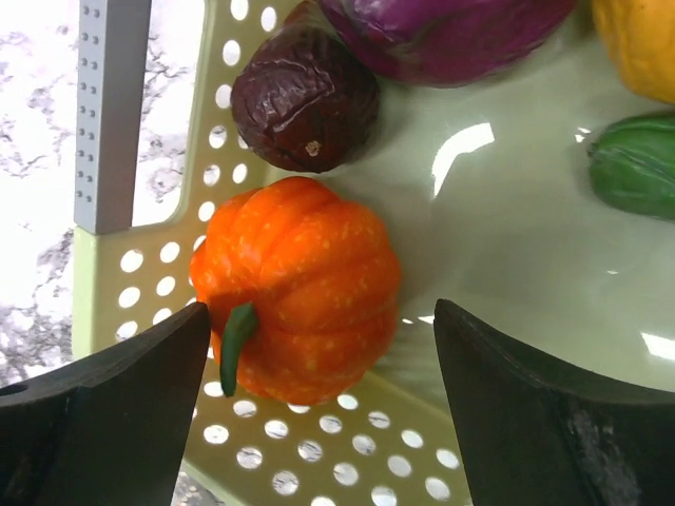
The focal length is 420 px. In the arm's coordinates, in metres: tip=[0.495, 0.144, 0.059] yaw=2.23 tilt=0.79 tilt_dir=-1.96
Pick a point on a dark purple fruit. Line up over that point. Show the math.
Dark purple fruit: pixel (306, 99)
Where the gripper would land: (323, 310)
Error right in the image ≈ 0.000 m
Error up in the image ≈ 0.071 m
Image right, in the arm's axes = (cos(yaw), sin(yaw)) = (cos(2.23), sin(2.23)) = (-0.612, 0.790)
Image up, in the arm's axes = (-sin(yaw), cos(yaw)) = (-0.790, -0.612)
Move = error right × image right + error up × image up = 0.000 × (-0.612, 0.790) + 0.071 × (-0.790, -0.612) = (-0.056, -0.043) m
New position = tip + move = (0.495, 0.144) + (-0.056, -0.043) = (0.439, 0.101) m
Length of the move = √((-0.056)² + (-0.043)²) = 0.071 m
Lined up before moving (within 0.02 m)? 0.071 ≥ 0.02, so no
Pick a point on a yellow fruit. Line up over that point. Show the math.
Yellow fruit: pixel (636, 28)
Where the gripper would land: (323, 310)
Error right in the image ≈ 0.083 m
Error up in the image ≈ 0.078 m
Image right, in the arm's axes = (cos(yaw), sin(yaw)) = (cos(2.23), sin(2.23)) = (-0.612, 0.790)
Image up, in the arm's axes = (-sin(yaw), cos(yaw)) = (-0.790, -0.612)
Move = error right × image right + error up × image up = 0.083 × (-0.612, 0.790) + 0.078 × (-0.790, -0.612) = (-0.112, 0.018) m
New position = tip + move = (0.495, 0.144) + (-0.112, 0.018) = (0.383, 0.162) m
Length of the move = √((-0.112)² + 0.018²) = 0.113 m
Lined up before moving (within 0.02 m)? 0.113 ≥ 0.02, so no
